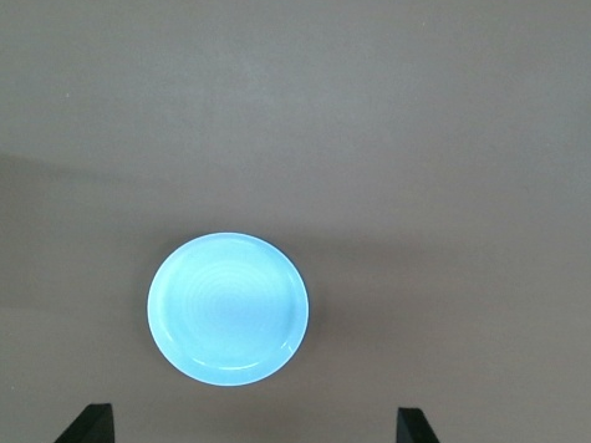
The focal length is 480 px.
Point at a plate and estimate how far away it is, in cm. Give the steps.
Position in the image: (227, 298)
Opposite edges: (147, 309), (307, 309)
Size in pixels = 307 - 147 = 160 px
Physical size ≈ 18.7 cm
Depth = focal length * physical size / size in pixels = 480 * 18.7 / 160 = 56.1 cm
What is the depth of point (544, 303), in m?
0.588
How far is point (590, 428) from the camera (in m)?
0.622
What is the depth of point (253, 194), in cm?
55.1
